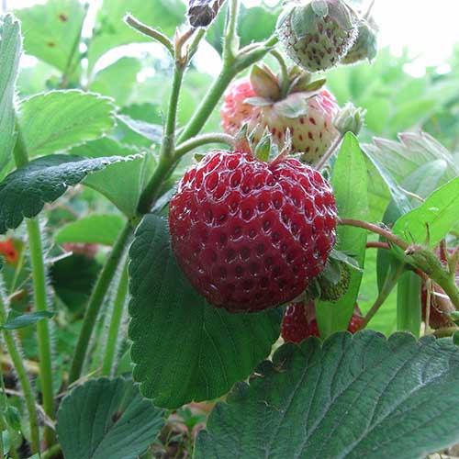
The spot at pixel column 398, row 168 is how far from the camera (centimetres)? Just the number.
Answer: 24.5
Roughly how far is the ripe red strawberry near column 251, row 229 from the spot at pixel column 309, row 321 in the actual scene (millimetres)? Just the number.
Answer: 38
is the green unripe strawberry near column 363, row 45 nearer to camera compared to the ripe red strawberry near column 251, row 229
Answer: no
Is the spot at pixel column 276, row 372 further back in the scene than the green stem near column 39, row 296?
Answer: no
